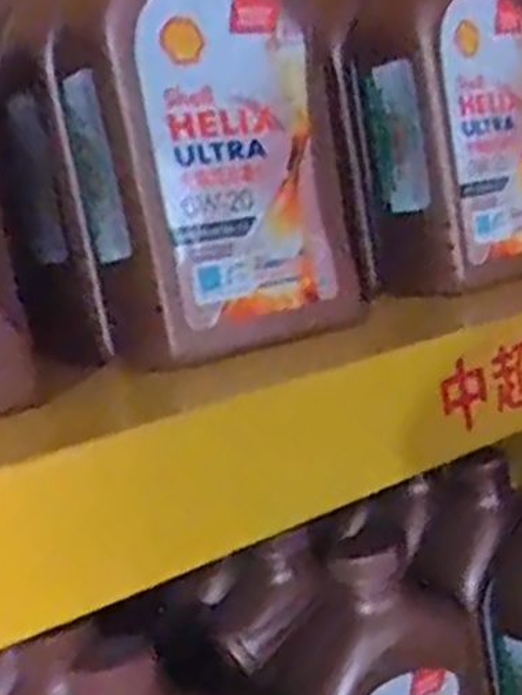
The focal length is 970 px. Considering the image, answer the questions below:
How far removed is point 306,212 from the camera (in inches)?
16.93

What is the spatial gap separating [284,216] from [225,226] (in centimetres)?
3.0

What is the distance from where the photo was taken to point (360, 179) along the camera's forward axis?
54.7 cm

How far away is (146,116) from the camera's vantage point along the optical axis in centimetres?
39.2

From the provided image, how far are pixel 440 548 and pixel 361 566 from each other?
0.124 metres

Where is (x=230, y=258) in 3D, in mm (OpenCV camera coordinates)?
(-12, -37, 411)

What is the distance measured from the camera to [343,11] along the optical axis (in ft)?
1.786

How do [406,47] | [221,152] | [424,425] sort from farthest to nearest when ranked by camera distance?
[406,47] > [221,152] > [424,425]

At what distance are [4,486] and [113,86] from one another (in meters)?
0.179

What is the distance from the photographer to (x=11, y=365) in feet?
1.176

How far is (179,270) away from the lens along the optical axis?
400mm

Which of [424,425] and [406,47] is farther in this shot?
[406,47]

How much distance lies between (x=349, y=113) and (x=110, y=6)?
182mm

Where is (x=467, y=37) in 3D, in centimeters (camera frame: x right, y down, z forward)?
(10.7, -16.1, 50.2)

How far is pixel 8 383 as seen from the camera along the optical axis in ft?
1.167

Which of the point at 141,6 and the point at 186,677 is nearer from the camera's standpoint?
the point at 141,6

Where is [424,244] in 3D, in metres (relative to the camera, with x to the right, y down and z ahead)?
(0.088, -0.055, 0.516)

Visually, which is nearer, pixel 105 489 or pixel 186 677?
pixel 105 489

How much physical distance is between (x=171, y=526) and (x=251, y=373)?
0.159m

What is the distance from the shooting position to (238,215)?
1.349 ft

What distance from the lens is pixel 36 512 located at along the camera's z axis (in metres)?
0.288

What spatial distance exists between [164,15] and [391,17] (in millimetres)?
166

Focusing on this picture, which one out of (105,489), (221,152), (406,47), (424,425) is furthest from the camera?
(406,47)
